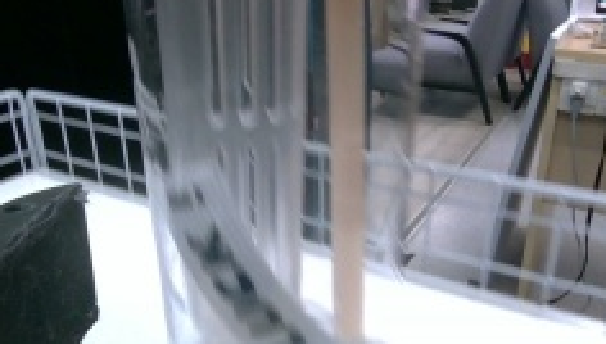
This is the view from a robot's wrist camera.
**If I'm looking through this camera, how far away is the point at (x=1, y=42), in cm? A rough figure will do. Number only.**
121

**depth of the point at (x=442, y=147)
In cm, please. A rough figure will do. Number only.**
282

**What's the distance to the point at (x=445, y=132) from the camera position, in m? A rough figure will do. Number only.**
3.03

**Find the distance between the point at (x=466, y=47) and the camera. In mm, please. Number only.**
2744

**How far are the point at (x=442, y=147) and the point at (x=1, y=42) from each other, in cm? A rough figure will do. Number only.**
212

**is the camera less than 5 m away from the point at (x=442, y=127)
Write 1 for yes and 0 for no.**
1

